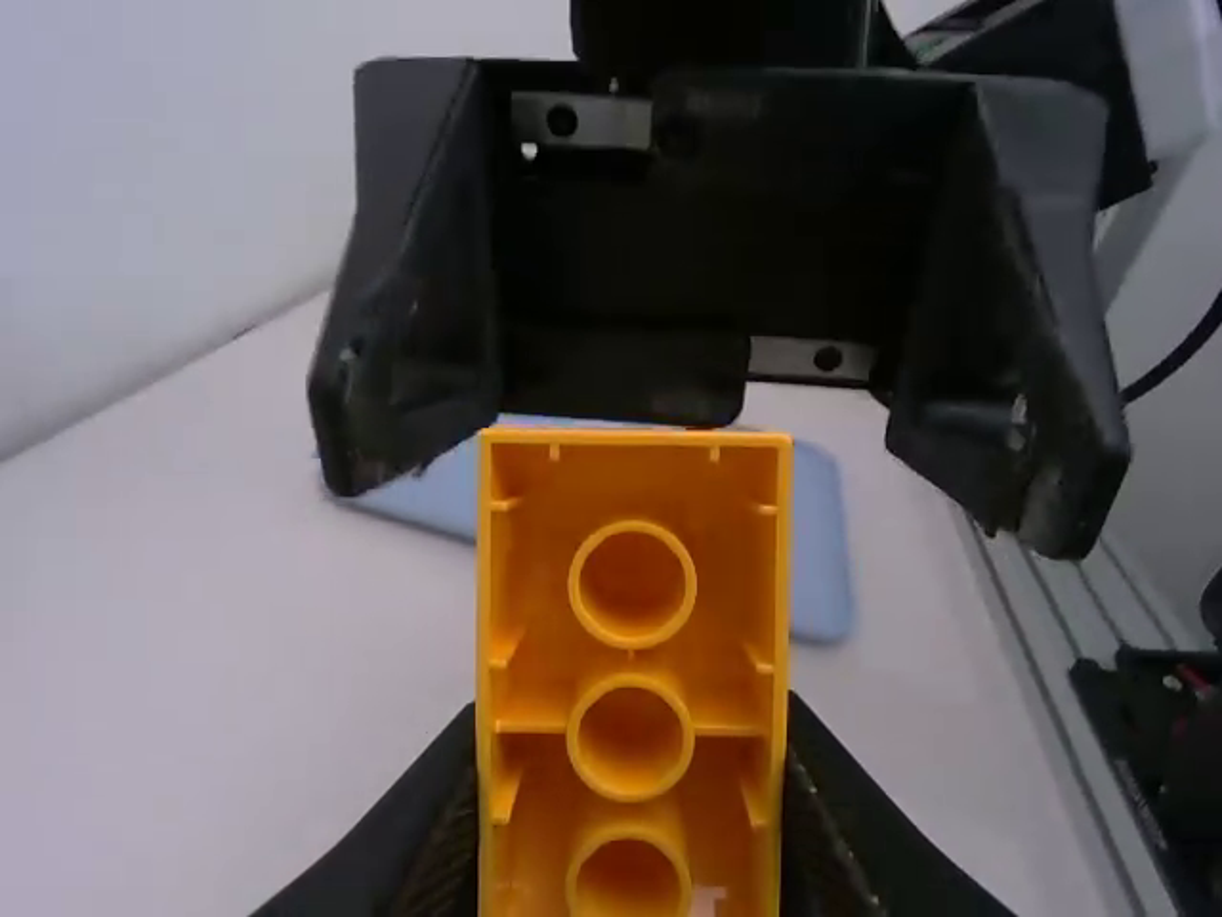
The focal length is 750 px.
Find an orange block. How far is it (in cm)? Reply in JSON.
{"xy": [634, 545], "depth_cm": 8.8}
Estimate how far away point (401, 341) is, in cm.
9.6
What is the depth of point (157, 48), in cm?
52.0
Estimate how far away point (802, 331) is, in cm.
15.4
